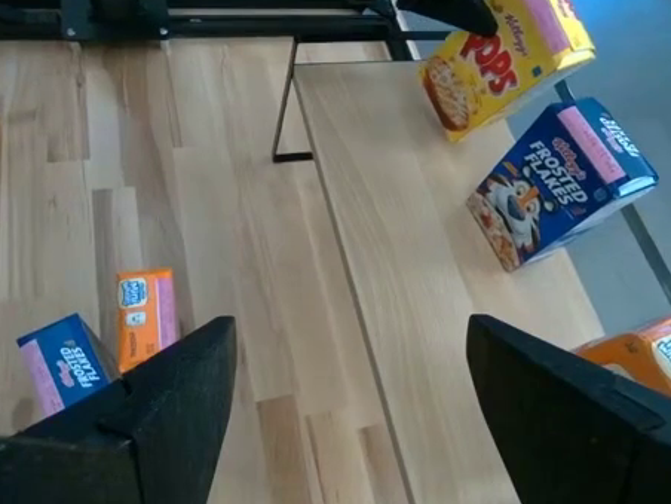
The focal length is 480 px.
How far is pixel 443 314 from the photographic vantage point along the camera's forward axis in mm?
371

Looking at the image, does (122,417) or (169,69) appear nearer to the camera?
(122,417)

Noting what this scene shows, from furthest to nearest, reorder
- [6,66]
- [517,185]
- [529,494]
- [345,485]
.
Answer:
[6,66]
[345,485]
[517,185]
[529,494]

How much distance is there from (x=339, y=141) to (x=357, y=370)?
22.7 centimetres

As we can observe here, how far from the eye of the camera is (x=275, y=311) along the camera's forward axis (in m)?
0.49

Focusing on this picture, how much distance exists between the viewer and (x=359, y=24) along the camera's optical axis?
68.6 cm

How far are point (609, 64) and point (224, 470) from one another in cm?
250.1

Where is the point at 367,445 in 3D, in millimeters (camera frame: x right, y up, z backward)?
(30, -184, -460)

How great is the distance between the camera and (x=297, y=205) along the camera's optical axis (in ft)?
1.82

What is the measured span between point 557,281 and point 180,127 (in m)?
0.43

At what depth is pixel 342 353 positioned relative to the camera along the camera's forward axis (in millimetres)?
493

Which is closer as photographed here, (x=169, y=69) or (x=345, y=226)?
(x=345, y=226)

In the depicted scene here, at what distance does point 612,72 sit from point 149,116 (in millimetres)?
2322

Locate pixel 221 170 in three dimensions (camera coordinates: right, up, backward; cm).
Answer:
(-13.1, 9.4, -55.0)

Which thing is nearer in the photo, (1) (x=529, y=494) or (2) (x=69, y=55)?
(1) (x=529, y=494)

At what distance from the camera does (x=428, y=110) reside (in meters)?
0.46

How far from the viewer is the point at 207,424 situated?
8.4 centimetres

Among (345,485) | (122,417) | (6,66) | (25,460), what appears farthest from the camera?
(6,66)

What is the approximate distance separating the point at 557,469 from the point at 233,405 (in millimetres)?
408

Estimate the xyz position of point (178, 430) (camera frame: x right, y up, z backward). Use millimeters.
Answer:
(-24, -27, -72)

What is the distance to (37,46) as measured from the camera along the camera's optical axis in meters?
0.56

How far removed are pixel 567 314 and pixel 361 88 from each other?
0.872 feet

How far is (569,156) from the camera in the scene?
1.029 feet
